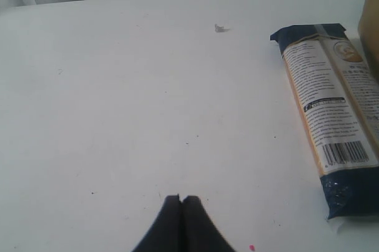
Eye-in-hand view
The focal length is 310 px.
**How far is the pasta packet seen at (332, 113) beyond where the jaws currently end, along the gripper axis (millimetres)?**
201 mm

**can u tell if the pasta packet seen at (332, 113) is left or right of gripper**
right

